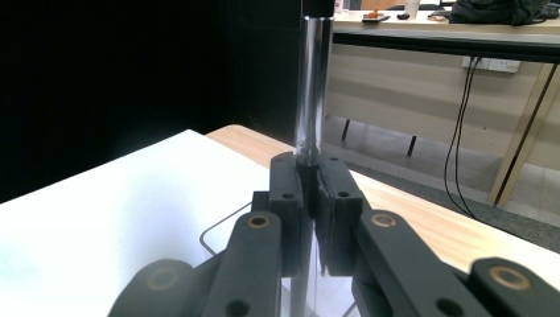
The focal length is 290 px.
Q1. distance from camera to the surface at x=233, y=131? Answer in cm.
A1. 56.9 cm or so.

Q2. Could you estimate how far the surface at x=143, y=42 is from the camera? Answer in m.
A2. 0.837 m.

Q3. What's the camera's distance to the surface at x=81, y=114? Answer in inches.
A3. I'd estimate 29.5 in.

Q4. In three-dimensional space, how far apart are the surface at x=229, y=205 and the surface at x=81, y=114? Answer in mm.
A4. I'd say 641 mm.

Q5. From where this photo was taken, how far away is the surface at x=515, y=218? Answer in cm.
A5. Approximately 118.8 cm.

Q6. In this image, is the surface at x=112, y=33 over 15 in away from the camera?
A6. yep

